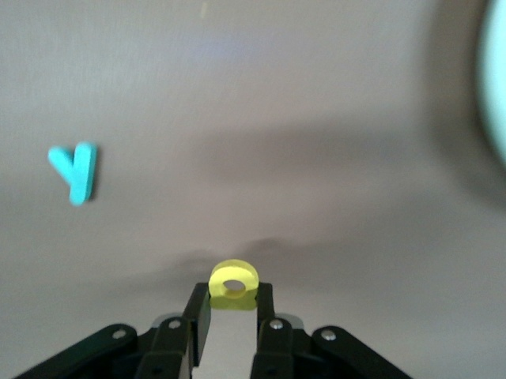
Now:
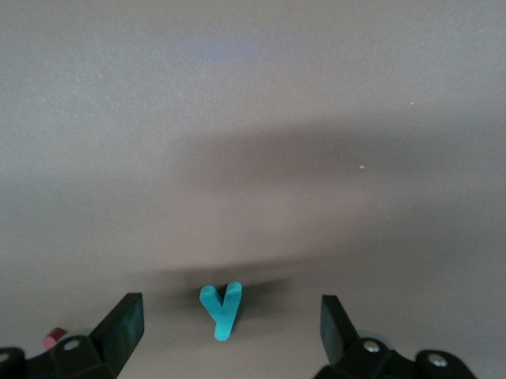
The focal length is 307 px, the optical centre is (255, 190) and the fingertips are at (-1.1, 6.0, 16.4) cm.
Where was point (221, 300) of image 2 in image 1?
[72, 158]
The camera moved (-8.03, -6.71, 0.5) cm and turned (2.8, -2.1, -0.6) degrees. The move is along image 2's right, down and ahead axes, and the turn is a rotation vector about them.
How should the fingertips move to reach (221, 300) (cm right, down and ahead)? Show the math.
Match in image 1: (72, 158)
Lens distortion: small
Corrected for the turn = (72, 158) rotated by (-2.8, 2.1, 0.6) degrees = (88, 172)
Disparity in x = 88 - 221 = -133 px
Pixels from centre = 88 - 255 = -167 px
Depth = (focal length * move right - pixels from centre * move ahead) / disparity = (307 * (-8.03) - (-167) * 0.5) / (-133) = (-2465.21 - (-83.5)) / (-133) = -2381.71 / (-133) = 17.9 cm
Right of the camera = (x - centre x) * depth / focal length = (221 - 255) * 17.9 / 307 = -2.0 cm
Down from the camera = (y - centre y) * depth / focal length = (300 - 190) * 17.9 / 307 = 6.4 cm
Offset = (right, down, depth) - fingertips = (-2.0, 6.4, 17.9) - (-1.1, 6.0, 16.4) = (-0.9, 0.4, 1.5) cm
Is that point where the fingertips would close? no
